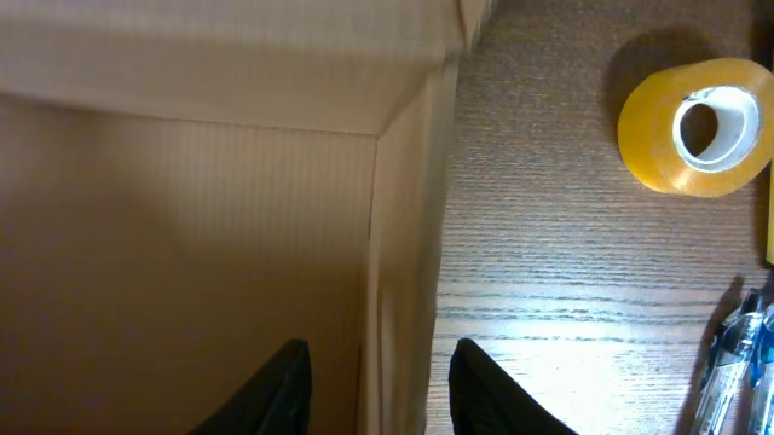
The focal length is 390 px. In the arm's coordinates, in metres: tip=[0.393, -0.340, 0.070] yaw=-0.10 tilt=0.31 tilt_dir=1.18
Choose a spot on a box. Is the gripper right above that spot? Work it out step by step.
Box: at (226, 126)
Going straight down, the gripper lands at: (370, 270)
Error right in the picture ~ -0.057 m
Error up in the picture ~ 0.059 m
Picture right, in the arm's axes = (cos(yaw), sin(yaw)) = (cos(-0.10), sin(-0.10)) = (0.995, -0.100)
Picture up, in the arm's axes = (-sin(yaw), cos(yaw)) = (0.100, 0.995)
Move = error right * picture right + error up * picture up = -0.057 * (0.995, -0.100) + 0.059 * (0.100, 0.995) = (-0.051, 0.064) m
New position = tip + move = (0.393, -0.340) + (-0.051, 0.064) = (0.342, -0.276) m
Length of the move = sqrt((-0.051)**2 + 0.064**2) = 0.082 m
Lined up (within 0.02 m)? 0.082 >= 0.02, so no
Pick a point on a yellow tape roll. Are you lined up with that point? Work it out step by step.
Yellow tape roll: at (721, 83)
Going straight down, the gripper lands at: (370, 270)
Error right in the picture ~ 0.133 m
Error up in the picture ~ 0.077 m
Picture right, in the arm's axes = (cos(yaw), sin(yaw)) = (cos(-0.10), sin(-0.10)) = (0.995, -0.100)
Picture up, in the arm's axes = (-sin(yaw), cos(yaw)) = (0.100, 0.995)
Move = error right * picture right + error up * picture up = 0.133 * (0.995, -0.100) + 0.077 * (0.100, 0.995) = (0.140, 0.063) m
New position = tip + move = (0.393, -0.340) + (0.140, 0.063) = (0.533, -0.277) m
Length of the move = sqrt(0.140**2 + 0.063**2) = 0.154 m
Lined up (within 0.02 m)? 0.154 >= 0.02, so no
